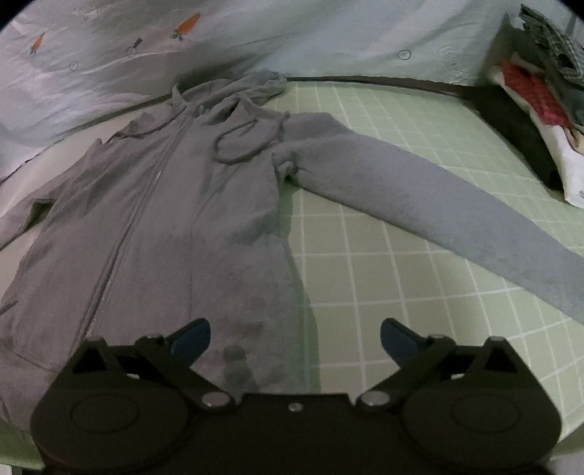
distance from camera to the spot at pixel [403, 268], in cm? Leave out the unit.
21.9
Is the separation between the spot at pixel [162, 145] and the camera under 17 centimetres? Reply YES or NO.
NO
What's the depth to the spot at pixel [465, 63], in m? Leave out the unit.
0.380
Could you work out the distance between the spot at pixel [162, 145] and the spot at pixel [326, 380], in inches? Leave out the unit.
14.0
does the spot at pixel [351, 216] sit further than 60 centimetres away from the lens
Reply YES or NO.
NO
